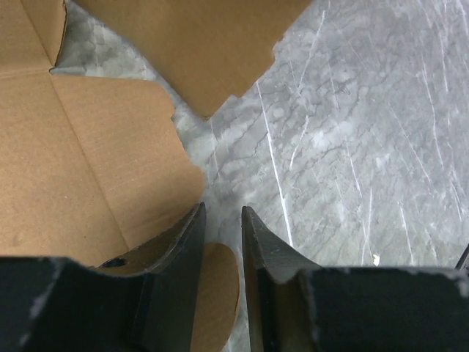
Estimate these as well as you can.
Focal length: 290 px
- What's the spacing between the jaw tips and the cardboard at (98,175)? Roughly is fine.
- 6 cm
